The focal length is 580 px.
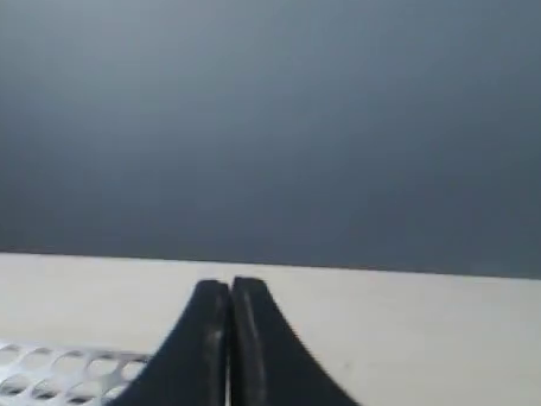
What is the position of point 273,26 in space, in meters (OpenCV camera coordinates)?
(0.005, -0.256, 0.838)

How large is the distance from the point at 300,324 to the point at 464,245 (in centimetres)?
41.9

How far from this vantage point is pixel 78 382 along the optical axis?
38.8cm

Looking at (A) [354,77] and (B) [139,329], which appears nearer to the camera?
(B) [139,329]

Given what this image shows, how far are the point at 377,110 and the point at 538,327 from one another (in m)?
0.39

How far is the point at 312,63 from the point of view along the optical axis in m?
0.85

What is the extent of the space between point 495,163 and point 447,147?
0.07 metres

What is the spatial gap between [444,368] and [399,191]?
41.3 cm

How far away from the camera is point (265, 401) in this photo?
76 mm

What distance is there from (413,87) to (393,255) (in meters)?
0.27

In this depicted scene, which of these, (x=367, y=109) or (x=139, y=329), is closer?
(x=139, y=329)

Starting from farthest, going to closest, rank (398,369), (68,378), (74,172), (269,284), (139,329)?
1. (74,172)
2. (269,284)
3. (139,329)
4. (398,369)
5. (68,378)

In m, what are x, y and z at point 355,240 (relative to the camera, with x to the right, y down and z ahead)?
(0.134, 0.059, 0.945)

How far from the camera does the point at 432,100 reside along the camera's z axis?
84.0 cm

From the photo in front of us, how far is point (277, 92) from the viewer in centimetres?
87.4

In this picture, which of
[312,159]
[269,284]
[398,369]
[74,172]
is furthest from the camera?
[74,172]

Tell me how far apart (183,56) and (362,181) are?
33.4 cm

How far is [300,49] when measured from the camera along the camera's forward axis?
0.84m

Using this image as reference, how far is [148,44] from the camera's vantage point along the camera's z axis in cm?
87.8

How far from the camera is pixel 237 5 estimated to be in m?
0.83

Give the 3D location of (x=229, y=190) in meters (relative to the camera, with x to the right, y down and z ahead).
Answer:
(-0.067, -0.020, 0.949)

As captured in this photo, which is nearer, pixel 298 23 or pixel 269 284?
pixel 269 284

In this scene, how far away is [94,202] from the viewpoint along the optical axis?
100.1cm
